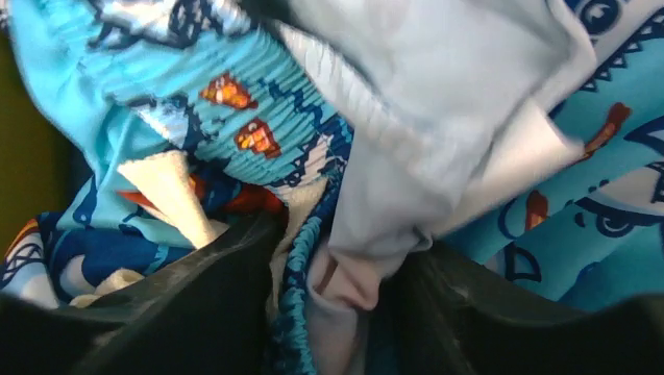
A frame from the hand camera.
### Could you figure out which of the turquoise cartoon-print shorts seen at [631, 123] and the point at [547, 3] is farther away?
the turquoise cartoon-print shorts seen at [631, 123]

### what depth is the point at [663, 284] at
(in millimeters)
118 mm

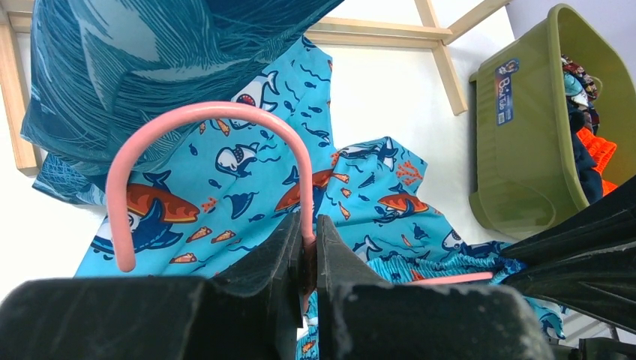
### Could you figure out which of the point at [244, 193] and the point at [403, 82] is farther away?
the point at [403, 82]

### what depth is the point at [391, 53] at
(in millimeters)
541 mm

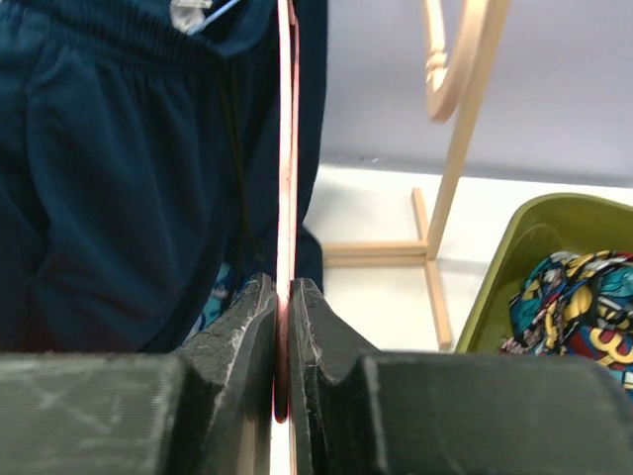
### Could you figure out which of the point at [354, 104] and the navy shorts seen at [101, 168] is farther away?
the point at [354, 104]

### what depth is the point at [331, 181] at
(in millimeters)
756 mm

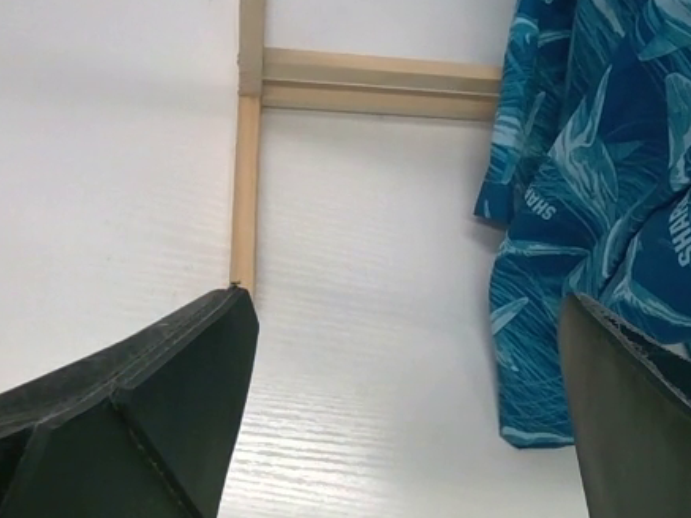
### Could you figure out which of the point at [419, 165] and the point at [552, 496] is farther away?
the point at [419, 165]

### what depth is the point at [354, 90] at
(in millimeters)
410 mm

